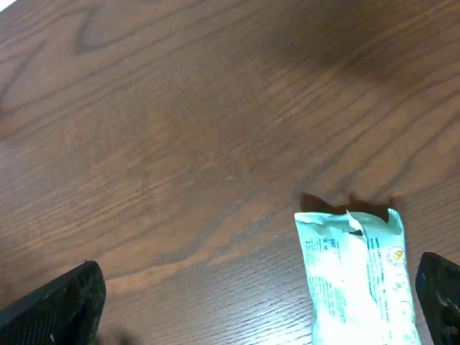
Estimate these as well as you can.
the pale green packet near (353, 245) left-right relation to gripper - right
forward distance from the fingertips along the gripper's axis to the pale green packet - 105 mm
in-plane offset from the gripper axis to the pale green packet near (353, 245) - right: 70 mm / down: 67 mm
